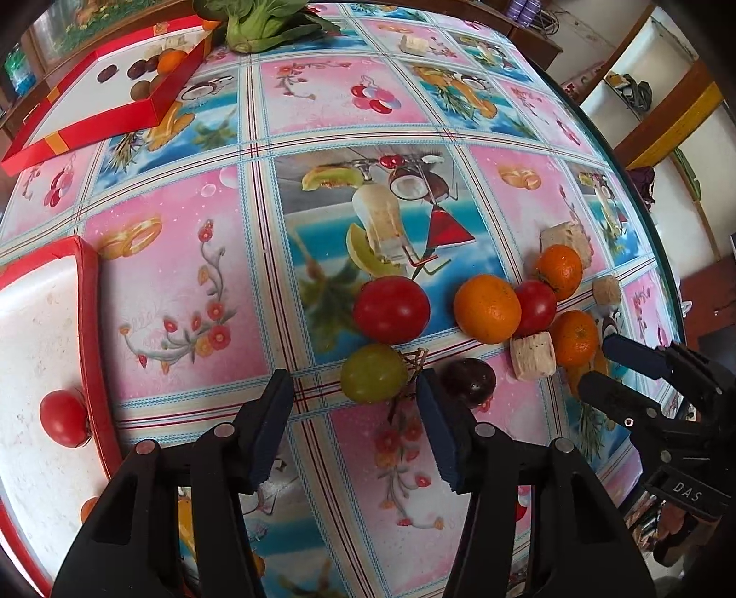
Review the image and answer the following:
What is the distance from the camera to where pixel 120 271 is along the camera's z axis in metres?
0.123

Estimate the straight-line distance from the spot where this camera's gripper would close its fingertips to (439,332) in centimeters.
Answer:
5.0

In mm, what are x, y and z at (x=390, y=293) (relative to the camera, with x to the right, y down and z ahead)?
(15, -3, 114)

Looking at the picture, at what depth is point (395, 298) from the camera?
0.371 ft

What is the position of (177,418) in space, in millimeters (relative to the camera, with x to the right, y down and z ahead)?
(-85, 57, 110)

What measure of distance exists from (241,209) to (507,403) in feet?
0.604

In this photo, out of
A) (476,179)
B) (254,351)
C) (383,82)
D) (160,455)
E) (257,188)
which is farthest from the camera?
(383,82)

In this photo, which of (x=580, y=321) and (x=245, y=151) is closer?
(x=580, y=321)

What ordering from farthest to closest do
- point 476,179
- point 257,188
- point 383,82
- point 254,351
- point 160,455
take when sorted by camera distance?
point 383,82, point 476,179, point 257,188, point 254,351, point 160,455

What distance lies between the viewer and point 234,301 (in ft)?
0.427

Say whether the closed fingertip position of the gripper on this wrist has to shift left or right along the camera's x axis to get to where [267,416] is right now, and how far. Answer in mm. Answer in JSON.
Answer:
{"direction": "left", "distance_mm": 28}

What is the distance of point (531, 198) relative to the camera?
7.20 inches

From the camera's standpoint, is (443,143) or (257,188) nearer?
(257,188)

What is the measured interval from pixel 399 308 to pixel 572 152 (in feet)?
1.078

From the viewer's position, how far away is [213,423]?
4.43 inches

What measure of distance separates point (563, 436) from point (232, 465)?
0.627ft

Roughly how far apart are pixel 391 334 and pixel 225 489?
84 mm

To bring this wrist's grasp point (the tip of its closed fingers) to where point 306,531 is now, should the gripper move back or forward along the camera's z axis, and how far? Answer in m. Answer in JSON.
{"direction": "back", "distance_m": 0.028}

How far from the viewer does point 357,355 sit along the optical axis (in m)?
0.114

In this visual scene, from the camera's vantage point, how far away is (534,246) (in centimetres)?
16.9

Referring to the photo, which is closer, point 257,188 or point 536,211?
point 257,188

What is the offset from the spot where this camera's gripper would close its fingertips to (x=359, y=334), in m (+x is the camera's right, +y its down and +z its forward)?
(0.003, -0.019, 0.004)

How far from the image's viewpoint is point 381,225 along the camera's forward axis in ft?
0.502

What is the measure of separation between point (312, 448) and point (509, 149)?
270mm

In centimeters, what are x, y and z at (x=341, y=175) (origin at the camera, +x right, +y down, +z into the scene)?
(-0.8, -7.6, 15.8)

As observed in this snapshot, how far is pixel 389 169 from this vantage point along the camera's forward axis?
0.165m

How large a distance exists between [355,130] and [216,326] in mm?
154
